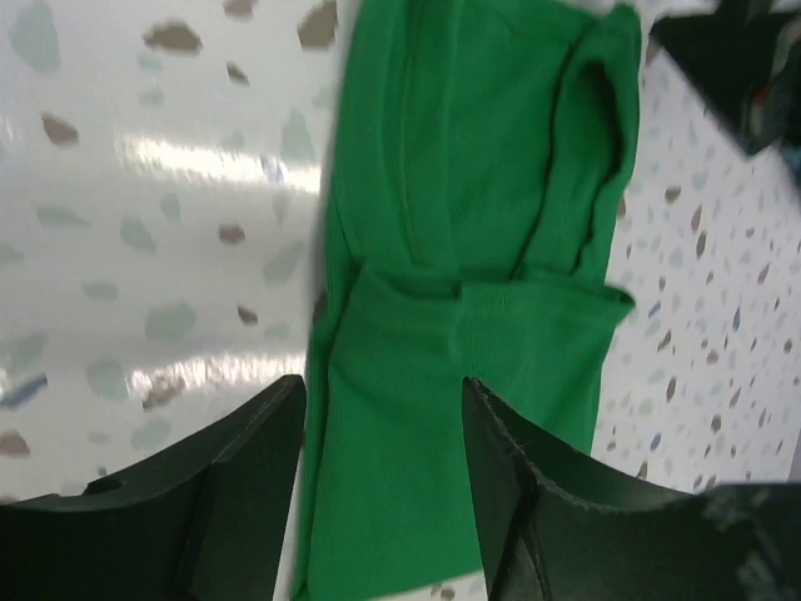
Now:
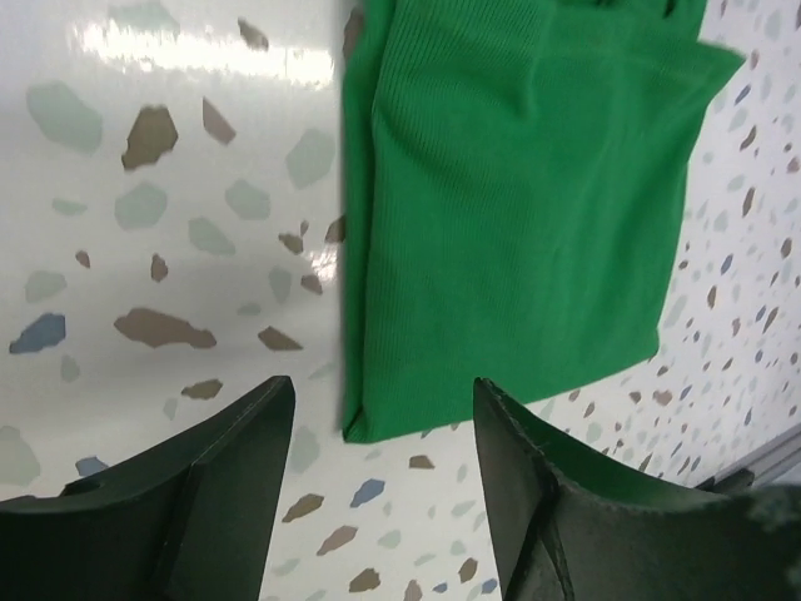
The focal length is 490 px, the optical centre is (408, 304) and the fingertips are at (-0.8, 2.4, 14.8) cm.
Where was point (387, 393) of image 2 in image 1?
[327, 571]
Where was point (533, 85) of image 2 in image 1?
[455, 339]
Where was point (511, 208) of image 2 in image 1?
[437, 429]
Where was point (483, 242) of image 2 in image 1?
[413, 456]
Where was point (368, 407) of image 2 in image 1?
[311, 581]
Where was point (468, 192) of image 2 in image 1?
[401, 420]
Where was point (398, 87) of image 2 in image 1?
[348, 352]
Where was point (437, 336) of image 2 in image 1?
[371, 528]
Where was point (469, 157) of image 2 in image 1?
[402, 394]
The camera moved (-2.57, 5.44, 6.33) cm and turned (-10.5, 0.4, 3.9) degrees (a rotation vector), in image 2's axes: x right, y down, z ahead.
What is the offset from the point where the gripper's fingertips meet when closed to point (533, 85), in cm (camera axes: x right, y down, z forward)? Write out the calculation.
Match in image 1: (455, 339)
Lens distortion: small
Without the rotation = (455, 339) rotated by (10.5, -0.4, -3.9) degrees = (451, 246)
Shift in y = 246 − 85 = 161 px
Pixels from centre = 246 − 304 = -58 px
Depth = (focal length × move down − pixels from centre × move ahead) ÷ shift = (490 × 5.44 − (-58) × 6.33) ÷ 161 = (2665.6 − (-367.14)) ÷ 161 = 3032.74 ÷ 161 = 18.8 cm
Right of the camera = (x − centre x) × depth ÷ focal length = (533 − 408) × 18.8 ÷ 490 = 4.8 cm
Down from the camera = (y − centre y) × depth ÷ focal length = (85 − 304) × 18.8 ÷ 490 = -8.4 cm
From the fingertips = (right, down, depth) − fingertips = (4.8, -8.4, 18.8) − (-0.8, 2.4, 14.8) = (5.6, -10.8, 4.0) cm
Between the fingers? no
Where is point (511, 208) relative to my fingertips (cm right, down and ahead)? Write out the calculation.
Match in image 1: (437, 429)
Lens distortion: small
Without the rotation = (437, 429) rotated by (10.5, -0.4, -3.9) degrees = (438, 335)
Shift in y = 335 − 208 = 127 px
Pixels from centre = 335 − 304 = 31 px
Depth = (focal length × move down − pixels from centre × move ahead) ÷ shift = (490 × 5.44 − 31 × 6.33) ÷ 127 = (2665.6 − 196.23) ÷ 127 = 2469.37 ÷ 127 = 19.4 cm
Right of the camera = (x − centre x) × depth ÷ focal length = (511 − 408) × 19.4 ÷ 490 = 4.1 cm
Down from the camera = (y − centre y) × depth ÷ focal length = (208 − 304) × 19.4 ÷ 490 = -3.8 cm
From the fingertips = (right, down, depth) − fingertips = (4.1, -3.8, 19.4) − (-0.8, 2.4, 14.8) = (4.9, -6.2, 4.6) cm
Between the fingers? no
